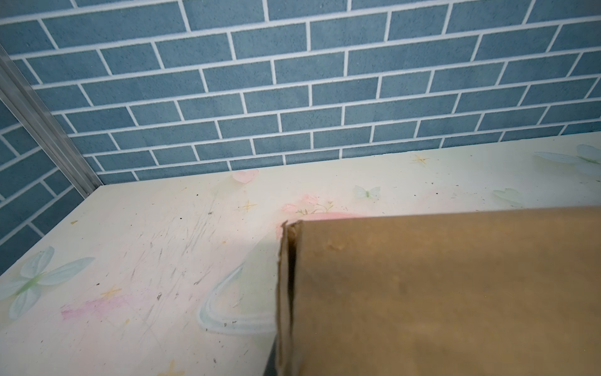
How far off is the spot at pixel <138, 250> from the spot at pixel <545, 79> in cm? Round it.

74 centimetres.

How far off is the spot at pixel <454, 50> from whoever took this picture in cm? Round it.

39 centimetres.

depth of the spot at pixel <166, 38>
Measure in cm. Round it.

35 centimetres.

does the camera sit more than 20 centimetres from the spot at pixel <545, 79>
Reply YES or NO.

YES.

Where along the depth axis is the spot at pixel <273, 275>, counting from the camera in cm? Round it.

24 centimetres.

